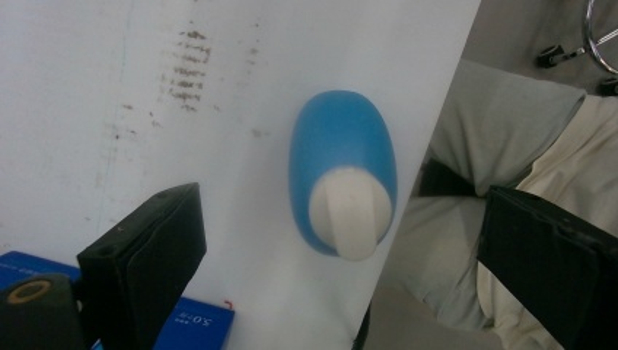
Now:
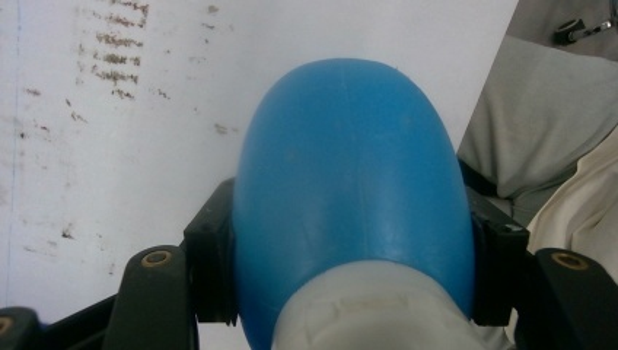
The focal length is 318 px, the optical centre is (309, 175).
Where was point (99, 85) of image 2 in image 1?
[173, 102]
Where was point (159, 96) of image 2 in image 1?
[214, 110]
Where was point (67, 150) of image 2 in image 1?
[147, 148]
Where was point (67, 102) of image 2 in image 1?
[150, 114]
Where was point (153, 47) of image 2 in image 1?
[212, 76]
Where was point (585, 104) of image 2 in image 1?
[536, 118]
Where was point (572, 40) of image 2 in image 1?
[552, 63]
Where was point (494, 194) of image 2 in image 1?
[473, 194]
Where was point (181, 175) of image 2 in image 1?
[226, 166]
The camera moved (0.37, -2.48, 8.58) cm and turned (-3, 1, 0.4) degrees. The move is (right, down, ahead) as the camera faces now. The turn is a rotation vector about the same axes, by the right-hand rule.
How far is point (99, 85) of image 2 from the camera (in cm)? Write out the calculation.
Match in image 1: (173, 102)
Lens distortion: small
With the camera's turn undone = (173, 102) rotated by (3, -1, -0.4) degrees = (164, 85)
Shift in x = 164 - 99 = 65 px
Pixels from centre = 164 - 309 = -145 px
Depth = (focal length * move right - pixels from centre * move ahead) / shift = (318 * 0.37 - (-145) * 8.58) / 65 = (117.66 - (-1244.1)) / 65 = 1361.76 / 65 = 21.0 cm
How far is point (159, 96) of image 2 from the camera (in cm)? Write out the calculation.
Match in image 1: (214, 110)
Lens distortion: small
With the camera's turn undone = (214, 110) rotated by (3, -1, -0.4) degrees = (206, 93)
Shift in x = 206 - 159 = 47 px
Pixels from centre = 206 - 309 = -103 px
Depth = (focal length * move right - pixels from centre * move ahead) / shift = (318 * 0.37 - (-103) * 8.58) / 47 = (117.66 - (-883.74)) / 47 = 1001.4 / 47 = 21.3 cm
